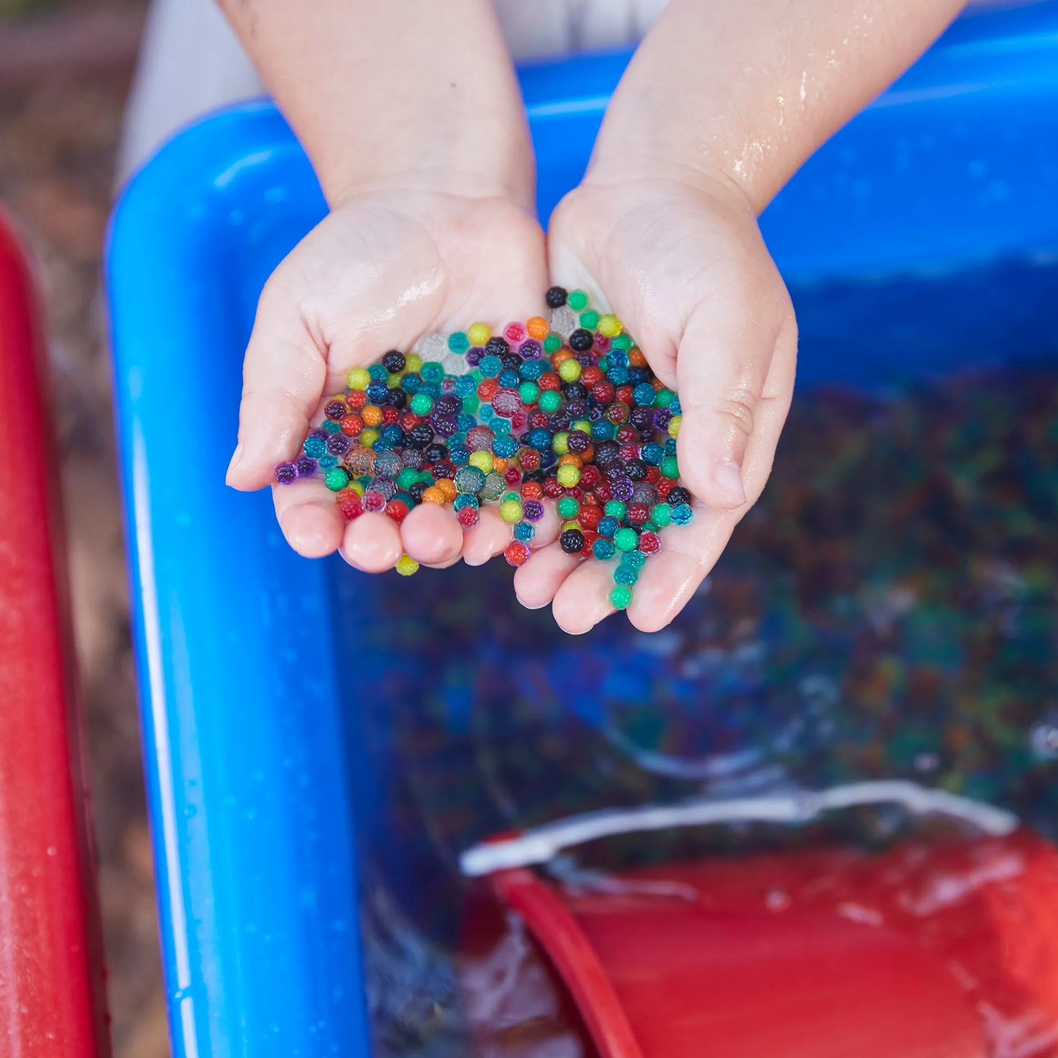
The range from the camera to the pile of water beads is forty centimetres.
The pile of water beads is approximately nine centimetres in width.
